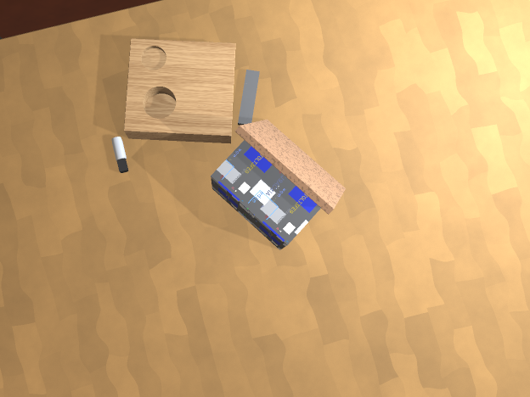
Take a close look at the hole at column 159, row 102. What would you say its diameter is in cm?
5
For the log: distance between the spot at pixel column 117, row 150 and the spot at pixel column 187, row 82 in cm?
14
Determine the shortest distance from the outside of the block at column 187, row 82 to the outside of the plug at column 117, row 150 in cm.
1
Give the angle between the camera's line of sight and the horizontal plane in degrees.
80
